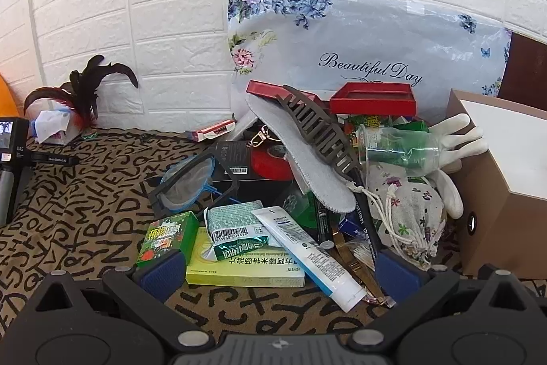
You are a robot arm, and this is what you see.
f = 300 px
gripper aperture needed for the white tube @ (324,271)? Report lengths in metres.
0.026 metres
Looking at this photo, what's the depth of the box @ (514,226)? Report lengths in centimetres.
21.2 centimetres
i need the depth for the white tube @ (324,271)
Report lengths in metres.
0.258 metres
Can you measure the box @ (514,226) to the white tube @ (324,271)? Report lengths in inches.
7.5 inches
